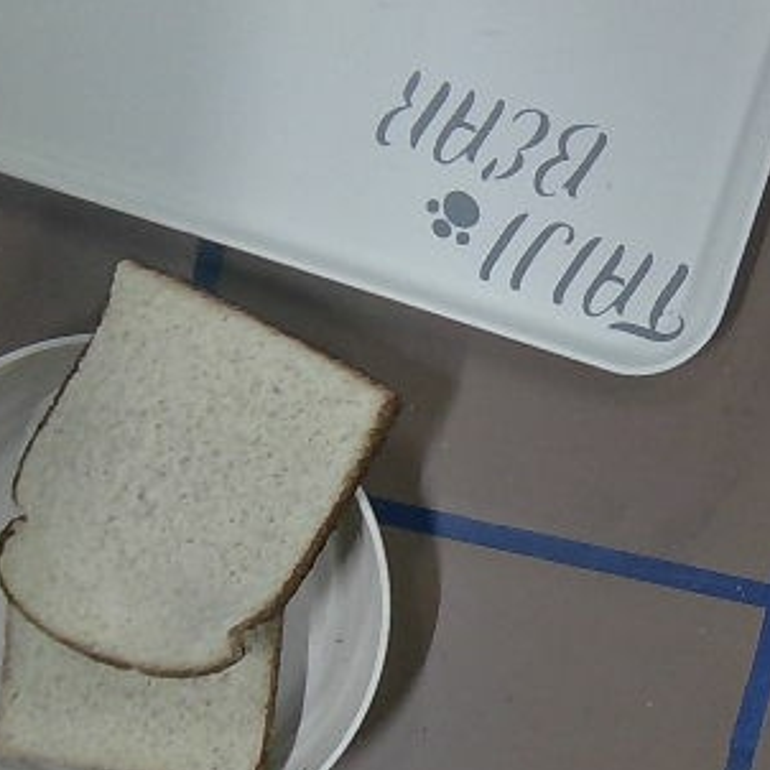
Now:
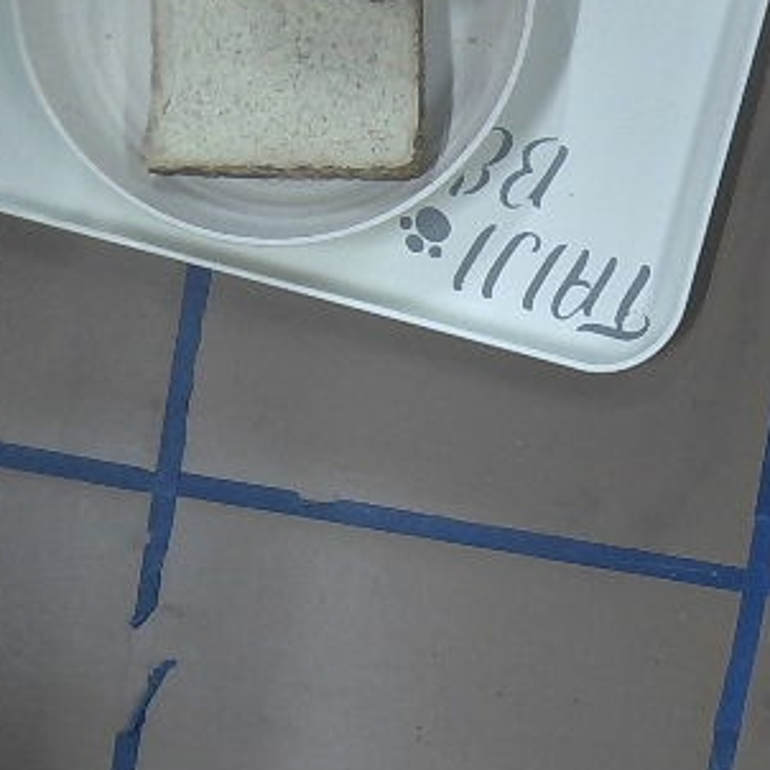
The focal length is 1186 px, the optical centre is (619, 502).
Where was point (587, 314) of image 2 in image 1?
[620, 313]
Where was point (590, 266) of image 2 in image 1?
[625, 262]
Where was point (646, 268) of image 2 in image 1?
[684, 268]
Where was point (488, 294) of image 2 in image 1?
[516, 286]
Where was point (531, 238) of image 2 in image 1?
[565, 229]
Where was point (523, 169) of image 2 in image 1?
[560, 156]
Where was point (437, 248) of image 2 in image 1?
[464, 235]
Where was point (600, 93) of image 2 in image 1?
[645, 79]
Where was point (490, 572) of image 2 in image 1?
[506, 575]
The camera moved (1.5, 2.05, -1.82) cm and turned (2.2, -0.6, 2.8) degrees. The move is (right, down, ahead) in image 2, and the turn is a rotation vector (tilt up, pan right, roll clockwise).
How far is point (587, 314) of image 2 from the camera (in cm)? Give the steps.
Match in image 1: (620, 313)
Lens distortion: small
Without the rotation = (620, 313) rotated by (-2.2, 0.6, -2.8) degrees = (624, 359)
Disparity in y = 359 - 314 = 45 px
Pixels from centre = 359 - 502 = -143 px
Depth = (focal length × move down - pixels from centre × move ahead) / disparity = (1186 × 2.05 - (-143) × (-1.82)) / 45 = (2431.3 - 260.26) / 45 = 2171.04 / 45 = 48.2 cm
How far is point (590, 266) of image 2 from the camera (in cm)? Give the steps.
Match in image 1: (625, 262)
Lens distortion: small
Without the rotation = (625, 262) rotated by (-2.2, 0.6, -2.8) degrees = (627, 309)
Disparity in y = 309 - 266 = 43 px
Pixels from centre = 309 - 502 = -193 px
Depth = (focal length × move down - pixels from centre × move ahead) / disparity = (1186 × 2.05 - (-193) × (-1.82)) / 43 = (2431.3 - 351.26) / 43 = 2080.04 / 43 = 48.4 cm
